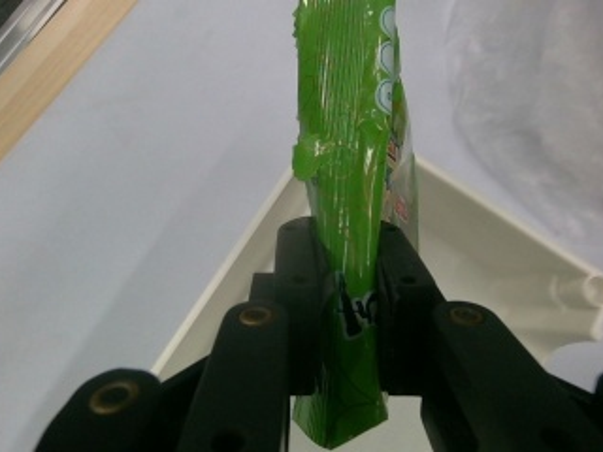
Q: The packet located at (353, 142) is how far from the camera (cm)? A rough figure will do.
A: approximately 9 centimetres
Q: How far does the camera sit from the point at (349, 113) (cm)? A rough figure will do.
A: approximately 9 centimetres
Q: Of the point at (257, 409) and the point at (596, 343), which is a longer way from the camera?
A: the point at (596, 343)
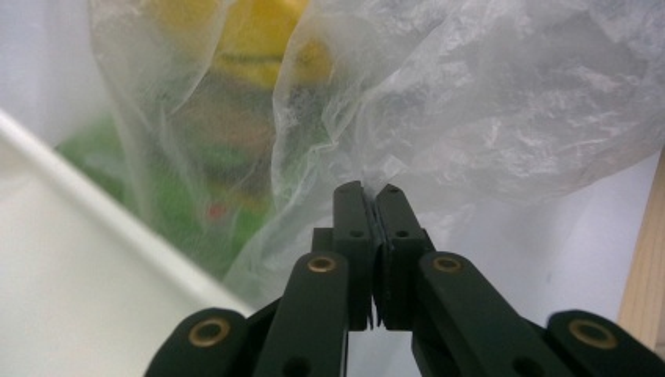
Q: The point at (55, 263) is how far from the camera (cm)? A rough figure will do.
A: approximately 16 centimetres
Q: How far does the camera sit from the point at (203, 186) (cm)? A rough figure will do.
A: approximately 18 centimetres
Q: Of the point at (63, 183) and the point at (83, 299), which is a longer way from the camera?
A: the point at (63, 183)
